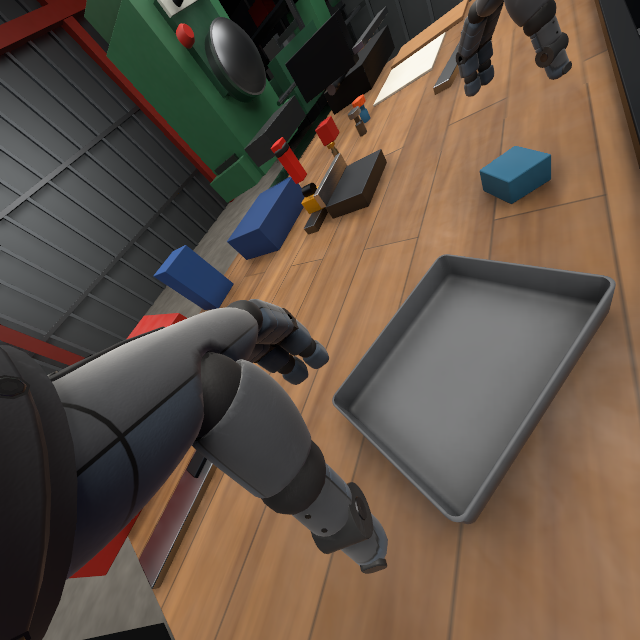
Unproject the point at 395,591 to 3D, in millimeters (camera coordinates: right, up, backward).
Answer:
(59, -212, -200)

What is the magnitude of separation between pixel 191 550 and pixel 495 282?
49.5 cm

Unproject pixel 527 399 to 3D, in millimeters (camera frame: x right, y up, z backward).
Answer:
(174, -67, -215)

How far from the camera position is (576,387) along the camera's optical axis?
0.204 metres

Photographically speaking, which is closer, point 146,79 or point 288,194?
point 288,194

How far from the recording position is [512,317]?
0.258 m

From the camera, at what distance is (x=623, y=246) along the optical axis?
239 millimetres

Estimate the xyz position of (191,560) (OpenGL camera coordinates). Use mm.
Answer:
(-161, -301, -321)

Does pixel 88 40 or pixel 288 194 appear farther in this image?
pixel 88 40

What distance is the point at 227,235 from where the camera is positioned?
4623mm

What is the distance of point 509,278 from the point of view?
266 mm

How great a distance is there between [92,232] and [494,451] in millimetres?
6023

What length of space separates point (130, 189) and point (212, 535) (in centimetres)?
616.4

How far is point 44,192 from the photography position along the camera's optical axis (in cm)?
397.1

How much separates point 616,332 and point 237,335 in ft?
0.968

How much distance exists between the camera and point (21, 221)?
3.793 metres

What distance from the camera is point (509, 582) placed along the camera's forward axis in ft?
0.560

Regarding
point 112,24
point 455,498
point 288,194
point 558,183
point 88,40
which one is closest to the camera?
point 455,498

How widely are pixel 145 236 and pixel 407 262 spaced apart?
5966 millimetres

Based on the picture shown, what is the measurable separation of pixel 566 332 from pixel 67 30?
7.398 meters

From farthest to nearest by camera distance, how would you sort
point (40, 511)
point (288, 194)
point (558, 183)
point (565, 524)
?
point (288, 194)
point (558, 183)
point (565, 524)
point (40, 511)

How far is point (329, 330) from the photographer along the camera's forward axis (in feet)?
1.335

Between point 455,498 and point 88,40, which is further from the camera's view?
point 88,40
